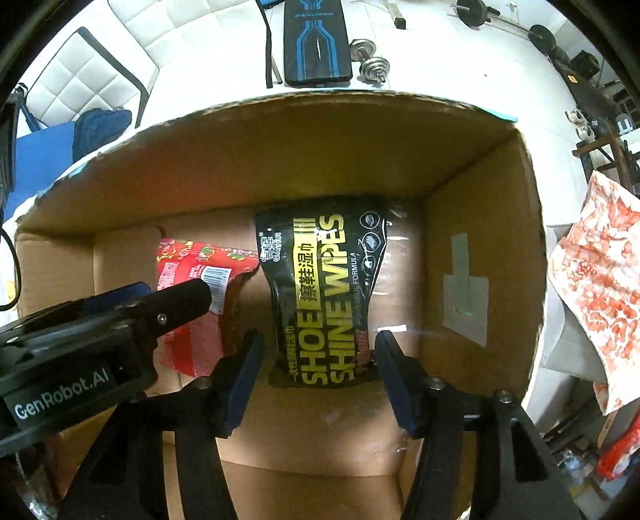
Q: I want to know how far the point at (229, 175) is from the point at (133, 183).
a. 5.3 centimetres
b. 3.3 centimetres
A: a
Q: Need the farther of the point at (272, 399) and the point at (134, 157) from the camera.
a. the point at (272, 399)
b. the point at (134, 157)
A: a
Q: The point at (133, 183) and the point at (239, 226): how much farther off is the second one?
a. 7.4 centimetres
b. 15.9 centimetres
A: a
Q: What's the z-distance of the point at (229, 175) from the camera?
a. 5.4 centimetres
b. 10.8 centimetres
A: b
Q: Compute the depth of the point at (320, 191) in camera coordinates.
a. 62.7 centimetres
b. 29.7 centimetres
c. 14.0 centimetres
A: c
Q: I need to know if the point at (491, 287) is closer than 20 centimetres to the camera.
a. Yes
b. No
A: a
